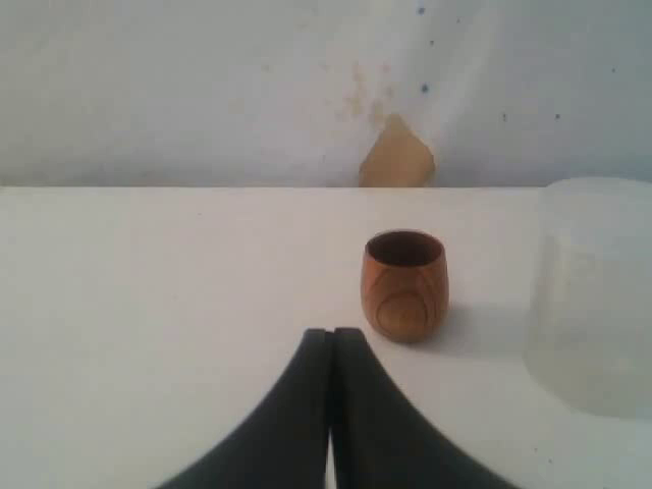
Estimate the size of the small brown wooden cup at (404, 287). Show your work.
Real size ≈ 9.7 cm
Opposite edges: (404, 230), (404, 341)
Size in the image = 341 - 230 = 111 px
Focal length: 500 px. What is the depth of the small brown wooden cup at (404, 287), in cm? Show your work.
Distance = focal length × real size / size in the image = 500 × 9.7 / 111 = 43.7 cm
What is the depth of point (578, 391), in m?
0.358
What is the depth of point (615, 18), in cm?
65.0
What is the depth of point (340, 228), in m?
0.638
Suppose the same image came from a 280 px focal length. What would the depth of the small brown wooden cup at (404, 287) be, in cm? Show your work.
Distance = focal length × real size / size in the image = 280 × 9.7 / 111 = 24.5 cm
